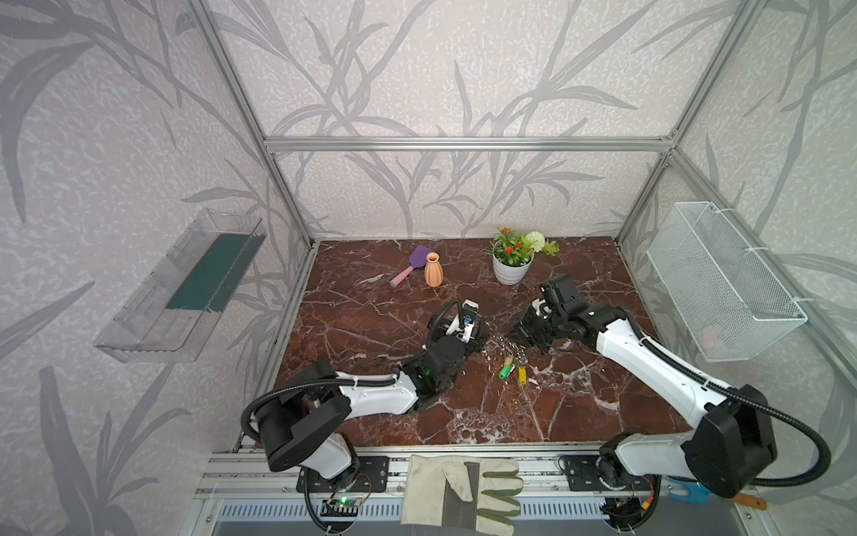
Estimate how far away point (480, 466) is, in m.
0.759
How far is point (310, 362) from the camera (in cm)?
93.0
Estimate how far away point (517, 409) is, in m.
0.847
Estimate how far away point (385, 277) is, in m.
1.124
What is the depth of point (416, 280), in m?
1.116
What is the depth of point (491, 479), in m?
0.735
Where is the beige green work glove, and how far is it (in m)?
(447, 492), 0.722 m
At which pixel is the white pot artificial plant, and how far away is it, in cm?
(513, 253), 99.3 cm
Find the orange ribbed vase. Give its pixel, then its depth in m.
(434, 274), 1.034 m
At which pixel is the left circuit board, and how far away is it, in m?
(343, 504), 0.715 m
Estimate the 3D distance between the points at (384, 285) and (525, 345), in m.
0.547
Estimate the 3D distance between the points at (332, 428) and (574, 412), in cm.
64.3
